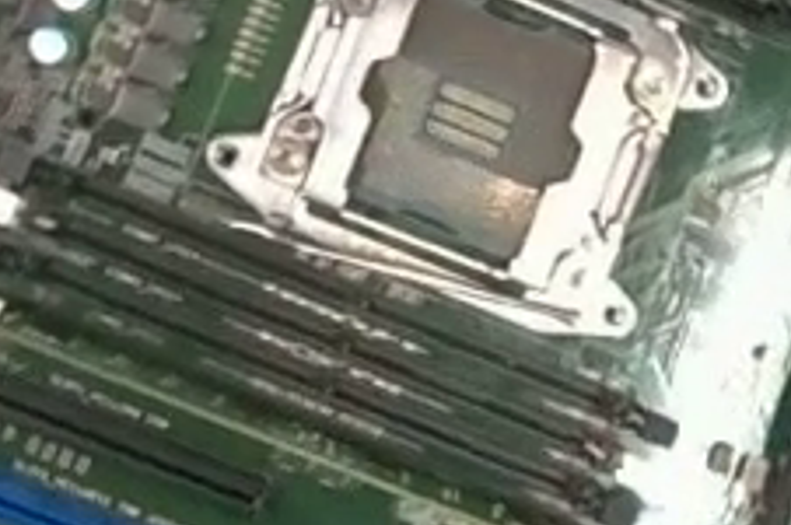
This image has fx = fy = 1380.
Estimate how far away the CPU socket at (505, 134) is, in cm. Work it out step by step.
True size ≈ 8.3 cm
Edges: (299, 50), (642, 190)
Apparent size = √((642 - 299)² + (190 - 50)²) = 370 px
Distance from the camera = focal length × true size / apparent size = 1380 × 8.3 / 370 = 31.0 cm
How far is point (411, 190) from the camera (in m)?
0.309
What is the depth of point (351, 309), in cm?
30.6
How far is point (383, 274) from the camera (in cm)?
30.9
